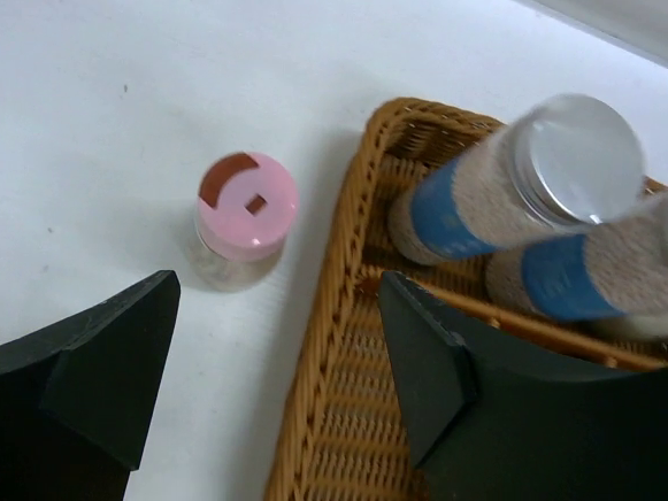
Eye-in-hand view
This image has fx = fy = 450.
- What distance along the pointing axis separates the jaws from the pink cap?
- Approximately 62 millimetres.
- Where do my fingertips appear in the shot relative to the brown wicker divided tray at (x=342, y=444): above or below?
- In the shot, the fingertips are above the brown wicker divided tray at (x=342, y=444).
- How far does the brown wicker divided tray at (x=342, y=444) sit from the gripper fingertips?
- 182 millimetres, roughly.
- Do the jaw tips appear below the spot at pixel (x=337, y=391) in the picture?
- No.
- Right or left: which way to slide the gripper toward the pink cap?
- My answer: left.
